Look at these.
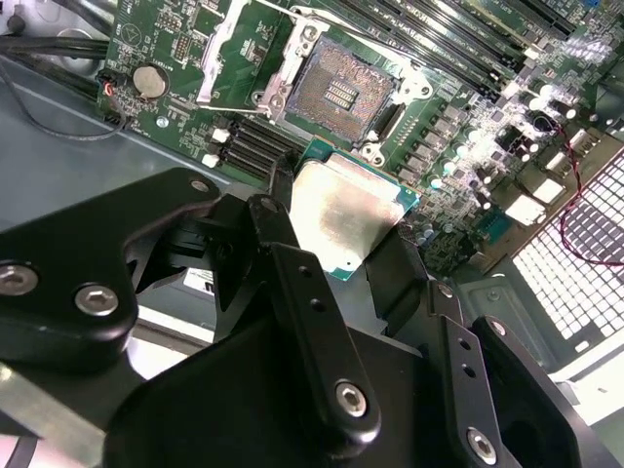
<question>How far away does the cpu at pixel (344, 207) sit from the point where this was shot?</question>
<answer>Estimated at 5.8 inches.</answer>
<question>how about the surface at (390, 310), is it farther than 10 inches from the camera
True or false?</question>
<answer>False</answer>
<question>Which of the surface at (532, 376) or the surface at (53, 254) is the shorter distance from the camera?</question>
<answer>The surface at (53, 254) is nearer.</answer>
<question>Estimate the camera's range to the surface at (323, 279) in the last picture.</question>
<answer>Looks like 3.5 inches.</answer>
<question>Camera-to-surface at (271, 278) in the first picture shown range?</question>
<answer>That's 3.4 inches.</answer>
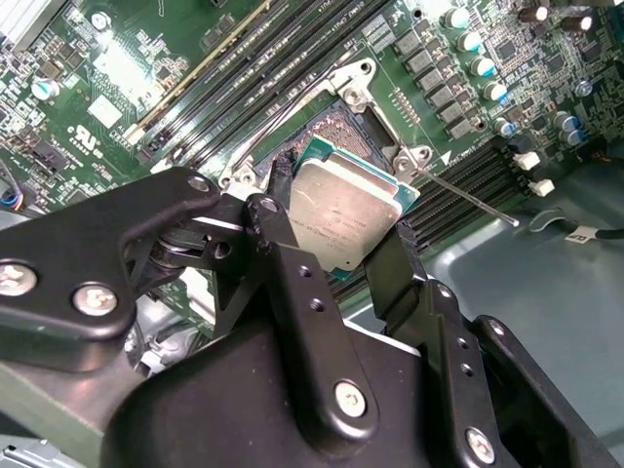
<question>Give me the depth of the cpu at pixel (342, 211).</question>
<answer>Approximately 5.6 inches.</answer>
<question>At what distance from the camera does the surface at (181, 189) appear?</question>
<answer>Around 3.9 inches.</answer>
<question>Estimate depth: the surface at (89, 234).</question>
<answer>Its depth is about 2.8 inches.</answer>
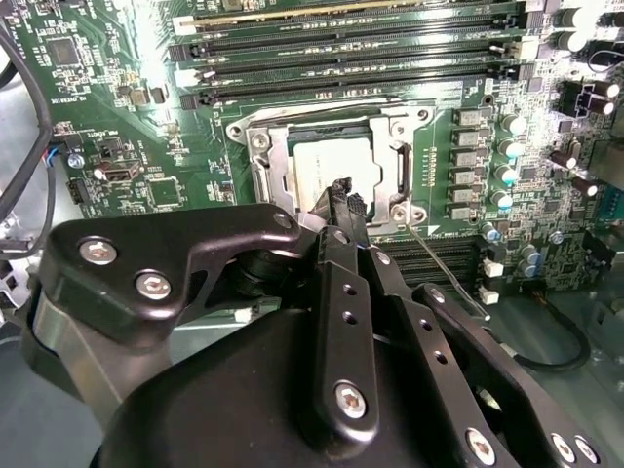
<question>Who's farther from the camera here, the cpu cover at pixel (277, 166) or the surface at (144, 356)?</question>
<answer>The farther one is the cpu cover at pixel (277, 166).</answer>
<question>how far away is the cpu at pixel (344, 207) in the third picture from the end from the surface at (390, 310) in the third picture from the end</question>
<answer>The distance is about 1.7 inches.</answer>
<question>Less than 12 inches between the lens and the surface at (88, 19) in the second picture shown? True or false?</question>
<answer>True</answer>
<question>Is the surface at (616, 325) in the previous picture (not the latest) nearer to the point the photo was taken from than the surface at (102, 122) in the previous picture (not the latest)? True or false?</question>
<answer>True</answer>
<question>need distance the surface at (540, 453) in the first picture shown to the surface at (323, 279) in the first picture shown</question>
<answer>2.4 inches</answer>
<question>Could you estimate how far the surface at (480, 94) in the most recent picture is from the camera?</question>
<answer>7.4 inches.</answer>
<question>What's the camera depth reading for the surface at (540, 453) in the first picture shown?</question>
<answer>The camera is 3.4 inches from the surface at (540, 453) in the first picture shown.</answer>
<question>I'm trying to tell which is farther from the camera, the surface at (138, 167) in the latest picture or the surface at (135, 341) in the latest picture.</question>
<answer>The surface at (138, 167) in the latest picture is the more distant one.</answer>
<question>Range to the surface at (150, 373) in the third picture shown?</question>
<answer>It's 2.7 inches away.</answer>
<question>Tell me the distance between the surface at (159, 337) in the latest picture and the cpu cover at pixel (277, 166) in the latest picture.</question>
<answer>Roughly 5.4 inches.</answer>
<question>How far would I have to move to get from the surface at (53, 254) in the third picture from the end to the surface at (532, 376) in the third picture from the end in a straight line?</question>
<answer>They're about 4.3 inches apart.</answer>
